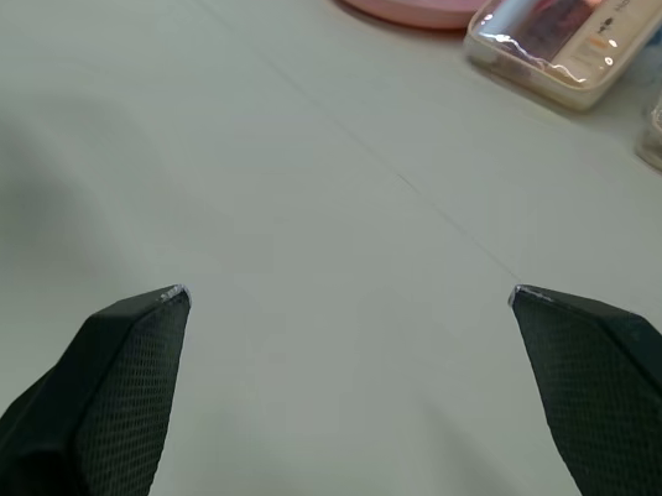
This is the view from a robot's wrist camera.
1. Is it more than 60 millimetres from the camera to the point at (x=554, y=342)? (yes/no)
yes
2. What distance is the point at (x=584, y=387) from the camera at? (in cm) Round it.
8 centimetres or so.
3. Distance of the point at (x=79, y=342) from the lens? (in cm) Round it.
Its depth is about 7 centimetres.
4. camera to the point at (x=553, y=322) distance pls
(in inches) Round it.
3 inches, roughly.
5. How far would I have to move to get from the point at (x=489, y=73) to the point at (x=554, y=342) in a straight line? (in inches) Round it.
Somewhere around 15 inches.
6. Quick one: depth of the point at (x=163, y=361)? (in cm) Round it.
It's 8 centimetres away.
